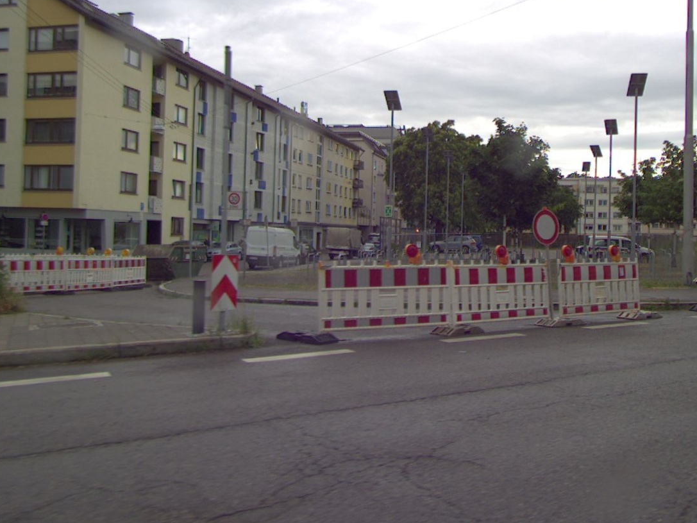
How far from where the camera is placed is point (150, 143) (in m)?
47.4

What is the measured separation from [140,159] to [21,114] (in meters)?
7.69

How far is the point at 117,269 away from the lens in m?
22.2

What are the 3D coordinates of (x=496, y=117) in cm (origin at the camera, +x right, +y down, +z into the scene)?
(525, -490, 2188)

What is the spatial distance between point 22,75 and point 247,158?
21282mm

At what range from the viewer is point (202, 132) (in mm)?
52340

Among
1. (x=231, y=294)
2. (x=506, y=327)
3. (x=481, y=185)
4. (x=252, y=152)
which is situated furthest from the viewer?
(x=252, y=152)

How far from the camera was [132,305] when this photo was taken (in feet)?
46.2

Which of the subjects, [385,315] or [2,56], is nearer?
[385,315]

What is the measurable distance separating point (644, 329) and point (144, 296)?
1249 centimetres

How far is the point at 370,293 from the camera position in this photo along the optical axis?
1467 centimetres

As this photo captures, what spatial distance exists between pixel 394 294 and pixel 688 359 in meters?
7.89

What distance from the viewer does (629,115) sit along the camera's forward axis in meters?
20.5

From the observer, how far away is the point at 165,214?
47.8 m

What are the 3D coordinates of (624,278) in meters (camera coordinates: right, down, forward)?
(5.26, 0.31, 11.87)

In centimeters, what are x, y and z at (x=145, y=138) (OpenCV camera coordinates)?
(-1427, -838, 4488)

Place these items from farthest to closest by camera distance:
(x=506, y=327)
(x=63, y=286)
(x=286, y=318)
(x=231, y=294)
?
(x=63, y=286), (x=286, y=318), (x=506, y=327), (x=231, y=294)

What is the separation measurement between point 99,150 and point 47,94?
4277 millimetres

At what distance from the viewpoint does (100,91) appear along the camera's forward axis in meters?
40.2

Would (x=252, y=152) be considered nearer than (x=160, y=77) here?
No

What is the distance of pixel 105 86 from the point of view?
40.5 metres

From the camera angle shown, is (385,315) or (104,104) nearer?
(385,315)

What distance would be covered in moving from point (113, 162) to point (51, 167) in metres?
4.37
